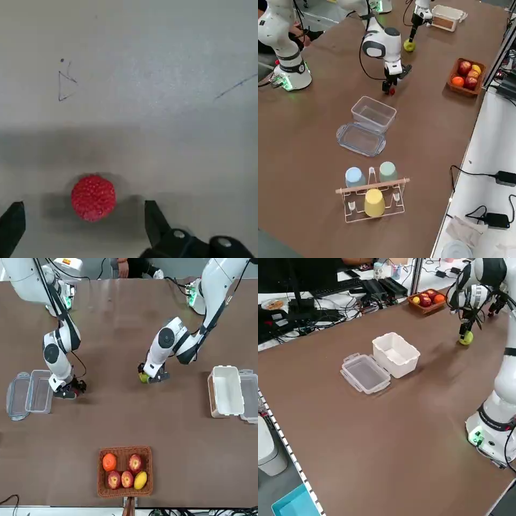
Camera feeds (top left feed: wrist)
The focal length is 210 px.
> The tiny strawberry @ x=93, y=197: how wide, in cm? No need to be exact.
About 3 cm.
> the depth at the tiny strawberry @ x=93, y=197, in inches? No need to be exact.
About 6 in.
